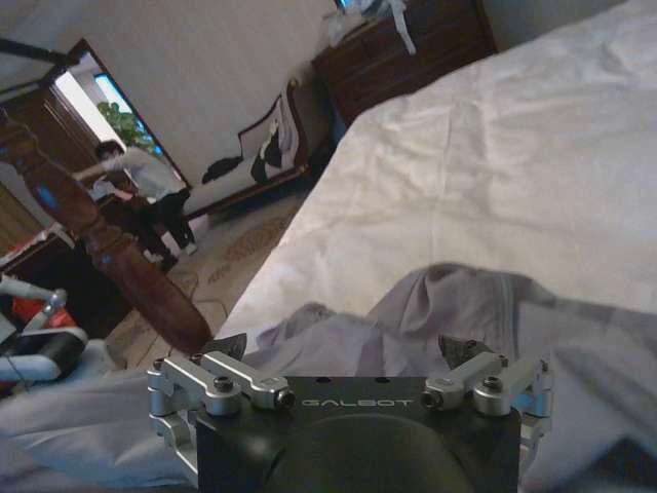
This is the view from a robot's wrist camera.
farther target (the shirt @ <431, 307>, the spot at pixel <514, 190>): The spot at pixel <514, 190>
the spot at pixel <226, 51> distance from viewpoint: 140.2 inches
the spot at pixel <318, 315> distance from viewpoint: 22.1 inches
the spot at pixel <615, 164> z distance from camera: 21.5 inches
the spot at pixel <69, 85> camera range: 173.7 inches
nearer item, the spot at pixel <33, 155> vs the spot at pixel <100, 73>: The spot at pixel <33, 155>
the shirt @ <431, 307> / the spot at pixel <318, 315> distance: 8.8 inches
